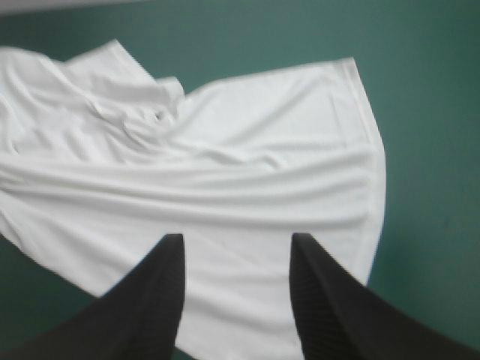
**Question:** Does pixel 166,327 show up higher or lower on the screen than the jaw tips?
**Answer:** lower

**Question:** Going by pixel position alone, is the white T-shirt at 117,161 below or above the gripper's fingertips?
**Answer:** above

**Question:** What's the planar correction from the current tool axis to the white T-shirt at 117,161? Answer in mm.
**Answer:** 151 left and 96 down

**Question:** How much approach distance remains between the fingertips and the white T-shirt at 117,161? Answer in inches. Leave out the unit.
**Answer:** 13.5

